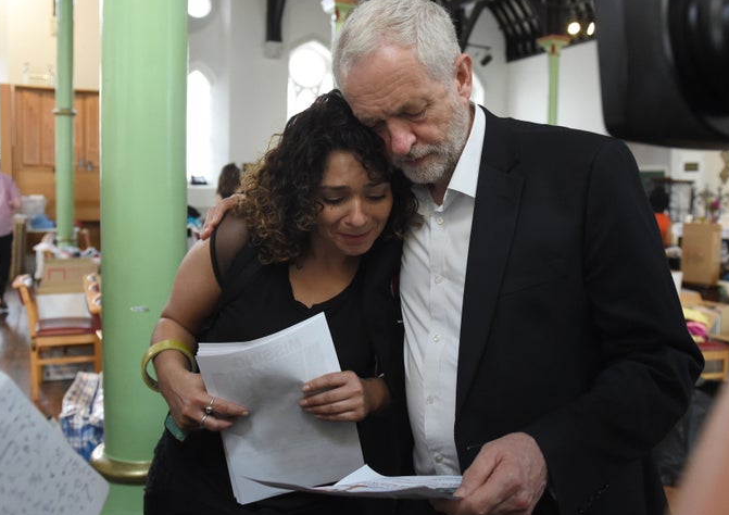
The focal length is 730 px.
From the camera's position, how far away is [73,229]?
9445mm

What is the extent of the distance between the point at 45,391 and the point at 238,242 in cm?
444

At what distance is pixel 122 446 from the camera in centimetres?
292

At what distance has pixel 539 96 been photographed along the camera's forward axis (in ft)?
59.1

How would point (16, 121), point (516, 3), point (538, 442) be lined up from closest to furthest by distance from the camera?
point (538, 442)
point (16, 121)
point (516, 3)

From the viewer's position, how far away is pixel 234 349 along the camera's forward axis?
4.92 feet

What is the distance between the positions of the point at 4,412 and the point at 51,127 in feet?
42.7

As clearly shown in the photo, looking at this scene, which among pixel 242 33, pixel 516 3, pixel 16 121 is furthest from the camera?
pixel 516 3

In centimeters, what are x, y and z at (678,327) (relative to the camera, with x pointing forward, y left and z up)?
(130, -56, -12)

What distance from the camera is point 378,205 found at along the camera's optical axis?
1.58 metres

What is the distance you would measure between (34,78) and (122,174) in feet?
38.5

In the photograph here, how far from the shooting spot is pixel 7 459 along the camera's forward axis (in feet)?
2.73

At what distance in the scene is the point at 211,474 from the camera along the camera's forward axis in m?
1.66

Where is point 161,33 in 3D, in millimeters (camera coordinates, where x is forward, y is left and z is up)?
(2703, 750, 828)

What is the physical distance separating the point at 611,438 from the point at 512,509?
22 cm

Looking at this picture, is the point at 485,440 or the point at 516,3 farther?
the point at 516,3

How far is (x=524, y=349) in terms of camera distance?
4.54 feet

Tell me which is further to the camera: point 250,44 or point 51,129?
point 250,44

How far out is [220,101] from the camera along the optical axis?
15.4m

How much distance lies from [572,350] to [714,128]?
87cm

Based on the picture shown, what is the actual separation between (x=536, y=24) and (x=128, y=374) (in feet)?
57.1

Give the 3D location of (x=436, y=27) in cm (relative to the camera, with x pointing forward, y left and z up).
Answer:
(148, -14, 46)
